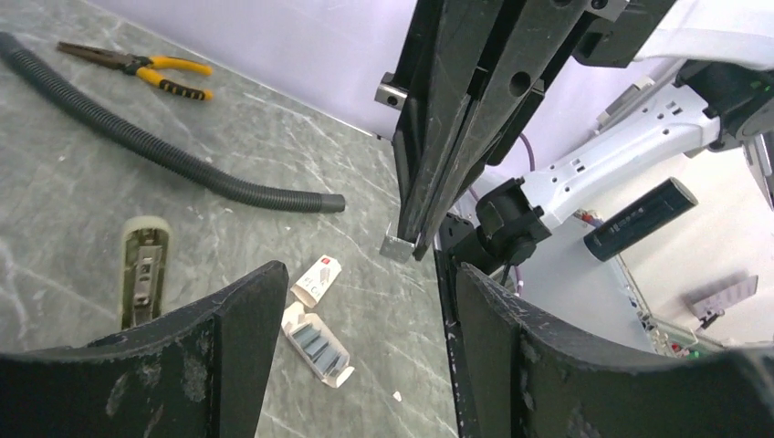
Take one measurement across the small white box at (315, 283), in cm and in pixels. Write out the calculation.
True size ~ 5.6 cm
Edges: (299, 299), (337, 262)
Size in the image = sqrt((337 - 299)**2 + (299 - 262)**2) = 53 px
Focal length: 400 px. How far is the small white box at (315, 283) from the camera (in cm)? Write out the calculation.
Distance = focal length * true size / size in the image = 400 * 5.6 / 53 = 42.3 cm
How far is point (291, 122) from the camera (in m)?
0.582
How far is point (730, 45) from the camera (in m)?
0.307
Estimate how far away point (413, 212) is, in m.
0.161
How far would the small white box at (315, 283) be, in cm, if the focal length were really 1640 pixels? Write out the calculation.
Distance = focal length * true size / size in the image = 1640 * 5.6 / 53 = 173.3 cm
